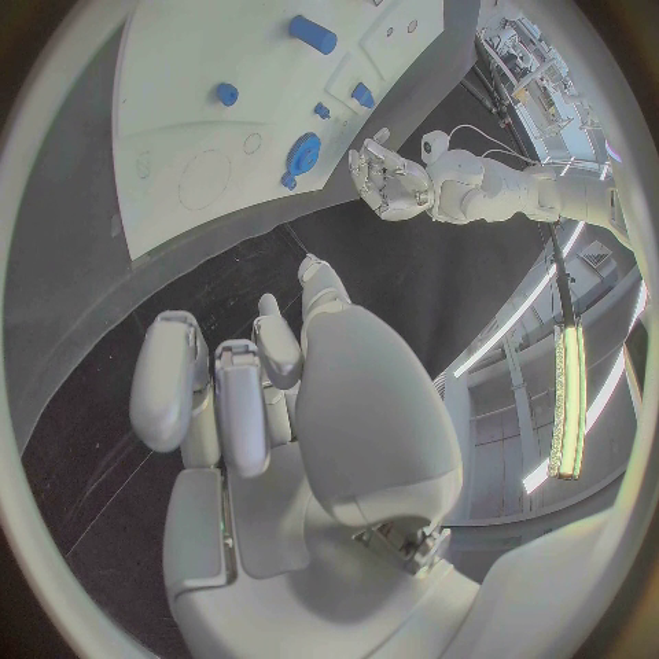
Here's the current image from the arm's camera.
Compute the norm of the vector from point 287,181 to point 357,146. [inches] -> 8.7 in
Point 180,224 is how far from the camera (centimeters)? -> 16.5 cm
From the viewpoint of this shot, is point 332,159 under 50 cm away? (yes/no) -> yes
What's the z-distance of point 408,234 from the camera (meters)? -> 0.724 m
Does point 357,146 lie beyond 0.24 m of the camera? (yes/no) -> yes
